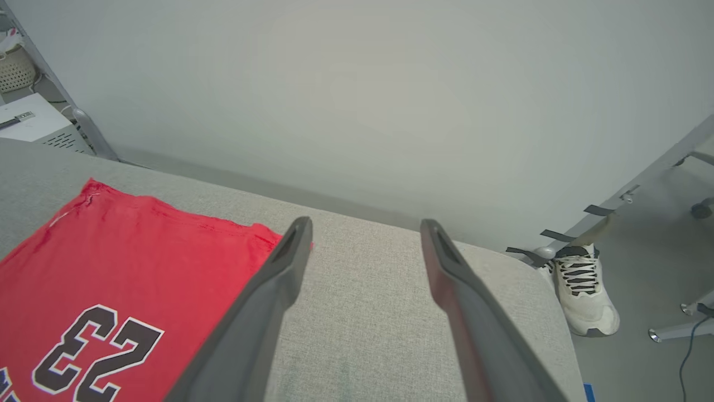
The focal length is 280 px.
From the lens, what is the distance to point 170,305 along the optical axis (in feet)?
0.894

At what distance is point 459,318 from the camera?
71mm

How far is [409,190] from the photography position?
0.523 m

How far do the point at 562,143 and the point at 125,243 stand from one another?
578 millimetres

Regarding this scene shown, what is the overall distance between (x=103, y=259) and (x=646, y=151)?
2.270 feet

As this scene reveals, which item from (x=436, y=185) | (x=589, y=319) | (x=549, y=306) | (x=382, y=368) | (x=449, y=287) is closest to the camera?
(x=449, y=287)

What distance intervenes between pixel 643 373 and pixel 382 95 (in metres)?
0.991

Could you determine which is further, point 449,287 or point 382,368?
point 382,368

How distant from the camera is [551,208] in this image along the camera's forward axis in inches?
18.86

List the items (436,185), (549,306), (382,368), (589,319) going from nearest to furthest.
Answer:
(382,368) < (549,306) < (436,185) < (589,319)

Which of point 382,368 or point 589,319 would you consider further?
point 589,319

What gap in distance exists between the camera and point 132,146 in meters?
0.671

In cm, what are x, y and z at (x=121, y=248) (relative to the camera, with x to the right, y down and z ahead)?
(-26.6, 5.6, 30.5)

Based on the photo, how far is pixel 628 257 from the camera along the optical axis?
0.949m

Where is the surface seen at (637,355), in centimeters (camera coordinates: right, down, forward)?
(77.5, 43.1, 71.1)

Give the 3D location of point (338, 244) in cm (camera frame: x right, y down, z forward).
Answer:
(-2.2, 5.9, 36.0)

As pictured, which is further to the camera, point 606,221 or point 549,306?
point 606,221

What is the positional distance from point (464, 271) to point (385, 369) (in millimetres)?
244

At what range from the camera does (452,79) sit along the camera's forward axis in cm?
35.6

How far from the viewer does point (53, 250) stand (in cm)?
29.0

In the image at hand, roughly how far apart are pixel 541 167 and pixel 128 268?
0.562m

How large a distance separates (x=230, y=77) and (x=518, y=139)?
1.492 feet

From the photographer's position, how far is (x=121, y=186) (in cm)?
36.5
